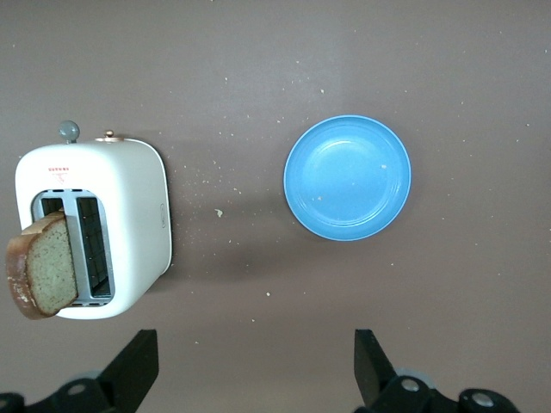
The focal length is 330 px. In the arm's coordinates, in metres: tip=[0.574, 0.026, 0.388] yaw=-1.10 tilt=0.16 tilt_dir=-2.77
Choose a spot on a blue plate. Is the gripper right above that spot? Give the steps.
Blue plate: at (347, 178)
Going straight down, the gripper lands at: (275, 188)
Error right in the image ~ 0.115 m
Error up in the image ~ 0.015 m
Image right, in the arm's axes = (cos(yaw), sin(yaw)) = (cos(-1.10), sin(-1.10)) = (0.454, -0.891)
Image up, in the arm's axes = (-sin(yaw), cos(yaw)) = (0.891, 0.454)
Move = error right * image right + error up * image up = 0.115 * (0.454, -0.891) + 0.015 * (0.891, 0.454) = (0.066, -0.096) m
New position = tip + move = (0.574, 0.026) + (0.066, -0.096) = (0.640, -0.070) m
Length of the move = sqrt(0.066**2 + (-0.096)**2) = 0.116 m
Lined up (within 0.02 m)? 0.116 >= 0.02, so no
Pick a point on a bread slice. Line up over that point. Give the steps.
Bread slice: at (39, 257)
Going straight down, the gripper lands at: (275, 188)
Error right in the image ~ -0.247 m
Error up in the image ~ -0.030 m
Image right, in the arm's axes = (cos(yaw), sin(yaw)) = (cos(-1.10), sin(-1.10)) = (0.454, -0.891)
Image up, in the arm's axes = (-sin(yaw), cos(yaw)) = (0.891, 0.454)
Move = error right * image right + error up * image up = -0.247 * (0.454, -0.891) + (-0.030) * (0.891, 0.454) = (-0.139, 0.206) m
New position = tip + move = (0.574, 0.026) + (-0.139, 0.206) = (0.435, 0.232) m
Length of the move = sqrt((-0.139)**2 + 0.206**2) = 0.249 m
Lined up before the move (within 0.02 m)? 0.249 >= 0.02, so no
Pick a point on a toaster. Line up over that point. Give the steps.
Toaster: at (106, 181)
Going straight down, the gripper lands at: (275, 188)
Error right in the image ~ -0.191 m
Error up in the image ~ 0.042 m
Image right, in the arm's axes = (cos(yaw), sin(yaw)) = (cos(-1.10), sin(-1.10)) = (0.454, -0.891)
Image up, in the arm's axes = (-sin(yaw), cos(yaw)) = (0.891, 0.454)
Move = error right * image right + error up * image up = -0.191 * (0.454, -0.891) + 0.042 * (0.891, 0.454) = (-0.049, 0.189) m
New position = tip + move = (0.574, 0.026) + (-0.049, 0.189) = (0.525, 0.215) m
Length of the move = sqrt((-0.049)**2 + 0.189**2) = 0.195 m
Lined up before the move (within 0.02 m)? 0.195 >= 0.02, so no
